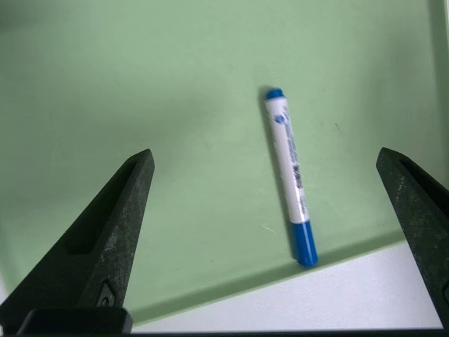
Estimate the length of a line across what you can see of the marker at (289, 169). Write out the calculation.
True size: about 14.6 cm
Edges: (273, 88), (309, 265)
Size in the image = sqrt((309 - 273)^2 + (265 - 88)^2) = 181 px
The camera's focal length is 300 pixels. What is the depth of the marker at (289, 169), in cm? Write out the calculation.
Distance = focal length * true size / size in the image = 300 * 14.6 / 181 = 24.2 cm
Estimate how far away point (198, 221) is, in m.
0.244
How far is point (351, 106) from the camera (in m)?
0.258
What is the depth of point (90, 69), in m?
0.217
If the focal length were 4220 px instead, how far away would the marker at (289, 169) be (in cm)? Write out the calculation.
Distance = focal length * true size / size in the image = 4220 * 14.6 / 181 = 340.4 cm
